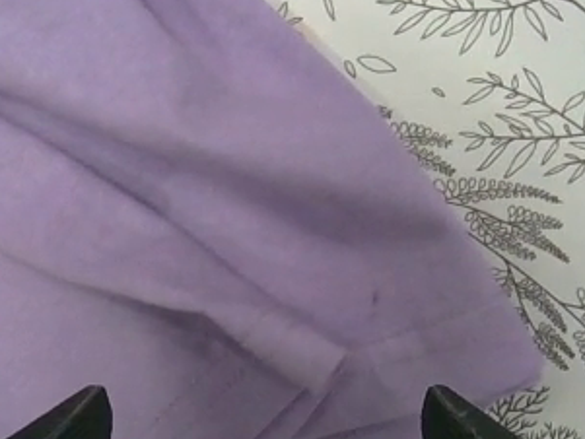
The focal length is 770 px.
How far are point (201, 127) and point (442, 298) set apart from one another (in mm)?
67

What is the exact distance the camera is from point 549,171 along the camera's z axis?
180mm

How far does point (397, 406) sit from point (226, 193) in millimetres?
67

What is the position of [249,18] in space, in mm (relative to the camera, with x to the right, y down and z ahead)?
(-10, -48, 190)

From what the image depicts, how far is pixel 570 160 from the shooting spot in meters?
0.178

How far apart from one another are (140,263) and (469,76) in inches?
3.55

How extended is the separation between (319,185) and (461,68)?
44 millimetres

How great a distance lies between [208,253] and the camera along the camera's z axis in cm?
19.2

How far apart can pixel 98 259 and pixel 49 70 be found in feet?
0.152

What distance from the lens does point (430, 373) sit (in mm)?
181

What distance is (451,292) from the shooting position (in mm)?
175

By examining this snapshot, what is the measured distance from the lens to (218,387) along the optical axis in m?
0.194

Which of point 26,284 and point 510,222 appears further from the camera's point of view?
point 26,284

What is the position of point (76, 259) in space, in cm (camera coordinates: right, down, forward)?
(-5.5, 1.0, 19.2)

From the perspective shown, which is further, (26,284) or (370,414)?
(26,284)

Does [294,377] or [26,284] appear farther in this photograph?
[26,284]

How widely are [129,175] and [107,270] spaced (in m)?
0.025

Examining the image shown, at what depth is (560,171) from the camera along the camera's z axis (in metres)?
0.179

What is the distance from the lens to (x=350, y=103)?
6.94 inches

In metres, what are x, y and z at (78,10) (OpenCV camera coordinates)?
(-0.049, -0.047, 0.178)

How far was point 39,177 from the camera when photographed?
0.613ft
